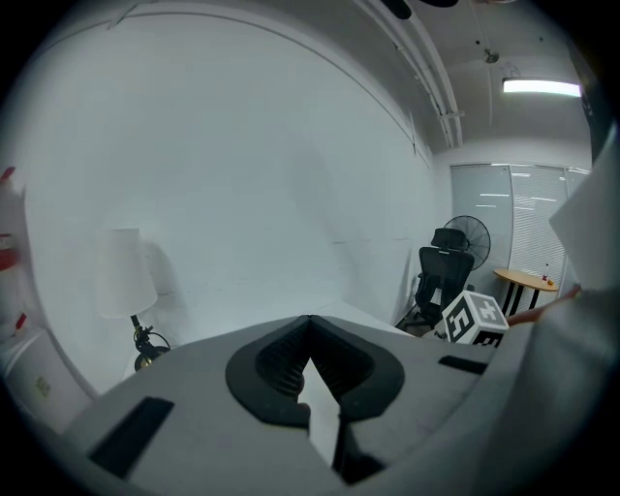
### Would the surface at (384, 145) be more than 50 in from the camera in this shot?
No.

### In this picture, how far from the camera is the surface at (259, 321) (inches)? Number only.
19.3

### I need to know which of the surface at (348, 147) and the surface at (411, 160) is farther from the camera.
surface at (411, 160)

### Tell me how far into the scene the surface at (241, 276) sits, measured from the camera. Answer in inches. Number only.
17.5

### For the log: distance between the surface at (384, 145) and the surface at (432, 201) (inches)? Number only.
65.1

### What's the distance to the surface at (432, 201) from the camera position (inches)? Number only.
71.1

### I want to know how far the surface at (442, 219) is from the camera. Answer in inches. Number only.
90.2

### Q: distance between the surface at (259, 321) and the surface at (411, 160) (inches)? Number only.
72.7

